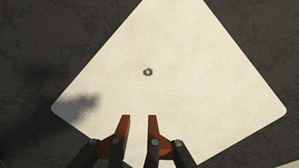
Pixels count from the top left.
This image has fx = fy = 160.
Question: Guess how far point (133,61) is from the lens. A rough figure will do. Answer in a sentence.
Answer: Point (133,61) is at a depth of 27 cm.

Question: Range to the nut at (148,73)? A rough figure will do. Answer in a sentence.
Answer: The camera sees the nut at (148,73) at a depth of 28 cm.

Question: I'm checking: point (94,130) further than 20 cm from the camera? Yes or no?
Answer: yes

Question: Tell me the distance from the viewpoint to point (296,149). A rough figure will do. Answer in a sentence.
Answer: Point (296,149) lies at roughly 34 cm from the camera.

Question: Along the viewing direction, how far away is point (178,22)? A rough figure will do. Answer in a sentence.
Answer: The camera sees point (178,22) at a depth of 24 cm.

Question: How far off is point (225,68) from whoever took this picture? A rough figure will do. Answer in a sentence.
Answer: The camera sees point (225,68) at a depth of 27 cm.

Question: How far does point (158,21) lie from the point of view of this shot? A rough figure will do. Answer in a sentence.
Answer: Looking through the camera, point (158,21) is about 24 cm away.

